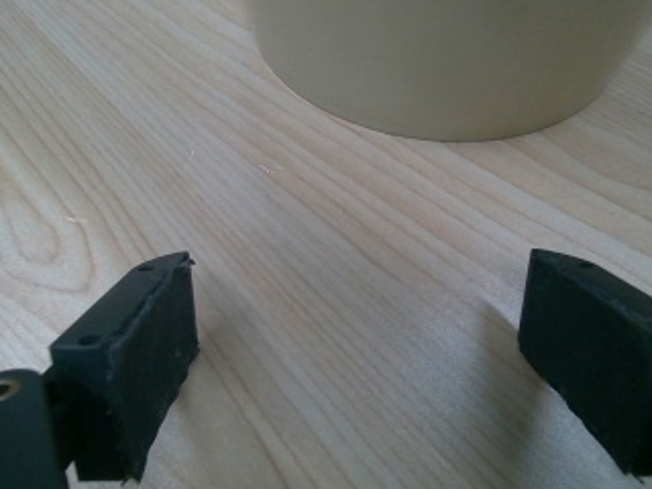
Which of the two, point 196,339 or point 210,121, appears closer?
point 196,339

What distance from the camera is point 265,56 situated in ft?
0.487

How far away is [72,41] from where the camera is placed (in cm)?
15.5

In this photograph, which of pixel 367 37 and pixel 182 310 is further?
pixel 367 37

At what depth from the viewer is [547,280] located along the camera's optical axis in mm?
80

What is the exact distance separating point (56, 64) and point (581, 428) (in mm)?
186

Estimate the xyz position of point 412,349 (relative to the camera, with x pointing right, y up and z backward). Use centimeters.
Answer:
(2.0, -2.4, -10.2)

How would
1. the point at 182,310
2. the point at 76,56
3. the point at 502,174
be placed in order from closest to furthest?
the point at 182,310, the point at 502,174, the point at 76,56

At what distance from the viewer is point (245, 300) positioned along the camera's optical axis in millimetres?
108

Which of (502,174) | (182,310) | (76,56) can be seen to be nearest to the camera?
(182,310)

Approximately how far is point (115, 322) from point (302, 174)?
0.076 meters

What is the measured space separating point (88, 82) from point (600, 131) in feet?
0.538

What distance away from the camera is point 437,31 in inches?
4.11

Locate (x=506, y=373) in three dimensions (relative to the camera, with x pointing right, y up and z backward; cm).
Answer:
(4.0, -2.9, -10.0)

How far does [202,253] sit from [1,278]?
5.1 centimetres

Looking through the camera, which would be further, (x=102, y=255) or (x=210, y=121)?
(x=210, y=121)

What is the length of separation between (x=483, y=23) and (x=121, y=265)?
10.5cm

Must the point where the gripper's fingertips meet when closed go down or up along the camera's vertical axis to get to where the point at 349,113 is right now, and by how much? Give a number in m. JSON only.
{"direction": "up", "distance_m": 0.046}

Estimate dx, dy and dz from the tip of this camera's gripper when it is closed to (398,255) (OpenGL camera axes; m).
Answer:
(0.011, 0.004, -0.002)

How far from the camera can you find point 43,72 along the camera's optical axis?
0.147 metres

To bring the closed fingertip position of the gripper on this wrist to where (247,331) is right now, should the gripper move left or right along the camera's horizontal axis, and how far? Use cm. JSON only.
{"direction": "left", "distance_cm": 2.6}

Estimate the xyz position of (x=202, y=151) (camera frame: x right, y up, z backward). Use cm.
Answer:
(-3.7, 2.8, -13.1)

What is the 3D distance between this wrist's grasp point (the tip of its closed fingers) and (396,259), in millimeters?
11

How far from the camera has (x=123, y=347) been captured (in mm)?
60

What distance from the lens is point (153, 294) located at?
0.072m

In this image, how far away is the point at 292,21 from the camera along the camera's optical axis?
4.84 inches

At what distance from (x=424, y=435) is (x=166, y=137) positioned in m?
0.108
